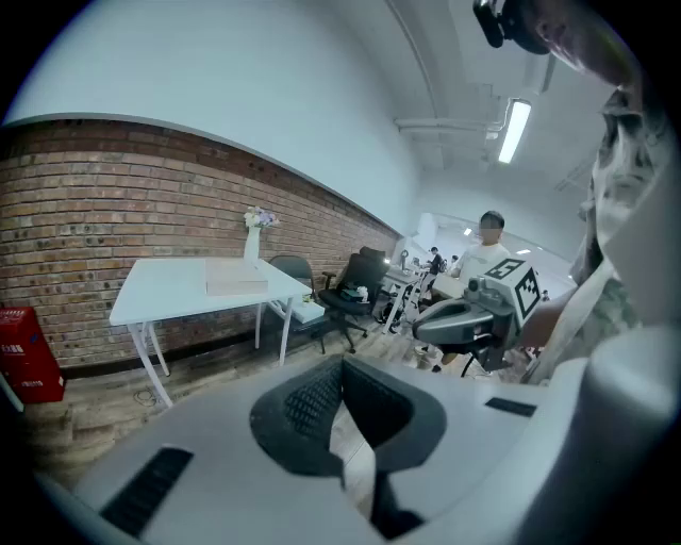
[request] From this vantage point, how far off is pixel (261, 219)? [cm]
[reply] About 93 cm
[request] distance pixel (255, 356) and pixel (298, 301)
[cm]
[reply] About 61 cm
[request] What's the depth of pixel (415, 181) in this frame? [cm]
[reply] About 288 cm
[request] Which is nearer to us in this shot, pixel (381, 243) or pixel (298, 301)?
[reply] Pixel (298, 301)
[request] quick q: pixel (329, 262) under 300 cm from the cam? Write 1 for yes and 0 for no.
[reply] 1
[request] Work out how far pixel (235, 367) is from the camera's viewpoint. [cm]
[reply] About 101 cm
